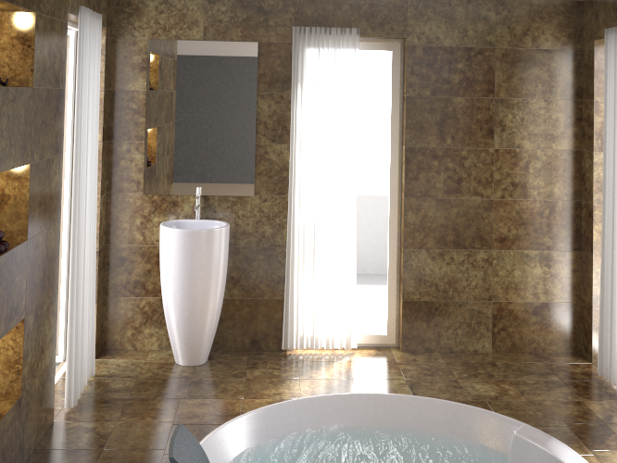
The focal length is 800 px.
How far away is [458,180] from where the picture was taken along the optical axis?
5.70m

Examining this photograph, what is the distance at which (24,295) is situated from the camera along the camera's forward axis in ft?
12.7

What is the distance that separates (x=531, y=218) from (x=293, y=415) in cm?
240

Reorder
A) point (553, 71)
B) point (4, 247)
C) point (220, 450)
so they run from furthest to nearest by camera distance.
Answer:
point (553, 71) > point (220, 450) > point (4, 247)

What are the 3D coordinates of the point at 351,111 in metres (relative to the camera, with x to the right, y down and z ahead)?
(0.30, -0.83, 5.54)

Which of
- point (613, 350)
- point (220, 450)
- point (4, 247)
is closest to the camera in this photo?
point (4, 247)

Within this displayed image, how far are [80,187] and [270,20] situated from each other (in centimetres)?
179

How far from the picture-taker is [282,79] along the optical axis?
552cm

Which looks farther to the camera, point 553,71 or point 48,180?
point 553,71

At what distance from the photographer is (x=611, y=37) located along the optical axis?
16.4 feet

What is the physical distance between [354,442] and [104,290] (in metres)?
2.29

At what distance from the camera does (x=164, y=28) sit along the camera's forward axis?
5.42 m

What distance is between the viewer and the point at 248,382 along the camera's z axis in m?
5.23

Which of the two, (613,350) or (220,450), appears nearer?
(220,450)

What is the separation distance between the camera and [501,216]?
5.76 m

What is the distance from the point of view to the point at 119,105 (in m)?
5.50

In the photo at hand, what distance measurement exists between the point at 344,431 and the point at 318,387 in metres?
0.85

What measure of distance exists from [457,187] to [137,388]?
8.14ft

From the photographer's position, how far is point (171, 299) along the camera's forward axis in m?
5.35

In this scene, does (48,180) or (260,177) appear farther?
(260,177)

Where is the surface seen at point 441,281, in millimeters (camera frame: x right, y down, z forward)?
(932, 336, 5814)

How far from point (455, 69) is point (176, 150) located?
2039 millimetres

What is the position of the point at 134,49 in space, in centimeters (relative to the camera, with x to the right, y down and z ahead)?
(-121, -125, 544)
